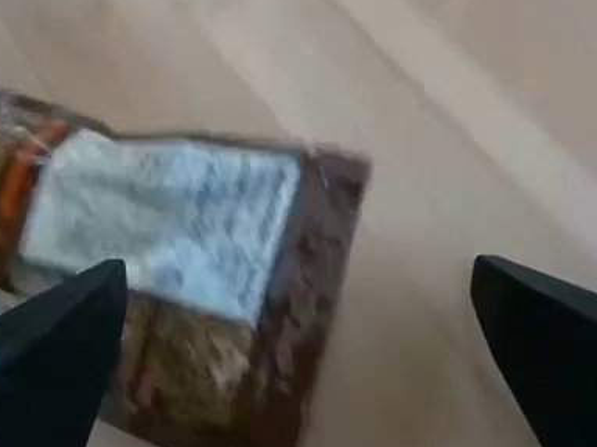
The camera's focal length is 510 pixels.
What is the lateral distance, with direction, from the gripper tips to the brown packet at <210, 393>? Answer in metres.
Left 0.019 metres.
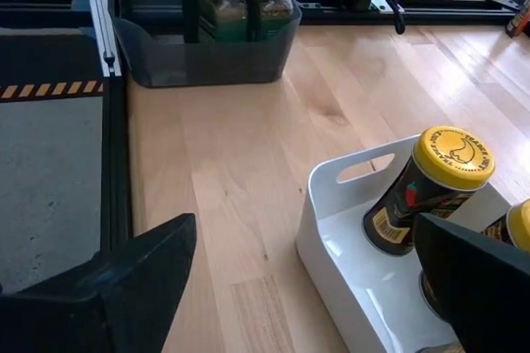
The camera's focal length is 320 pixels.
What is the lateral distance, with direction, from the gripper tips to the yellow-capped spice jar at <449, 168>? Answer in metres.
Right 0.093 metres.
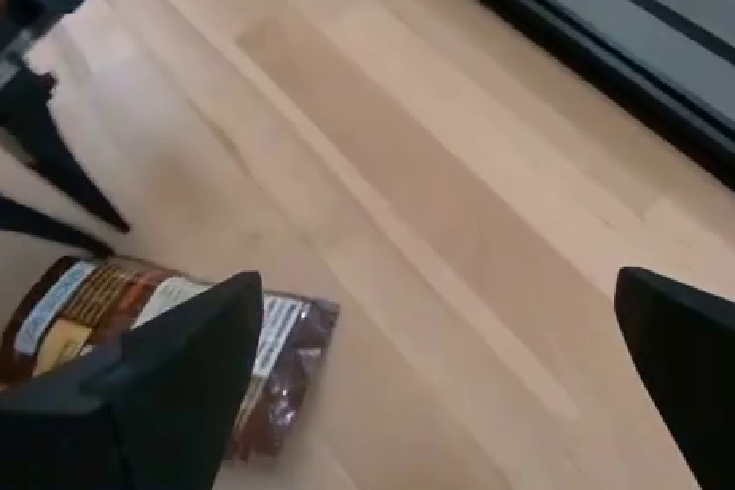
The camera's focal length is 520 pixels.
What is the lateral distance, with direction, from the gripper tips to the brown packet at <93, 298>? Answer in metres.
Left 0.131 metres.
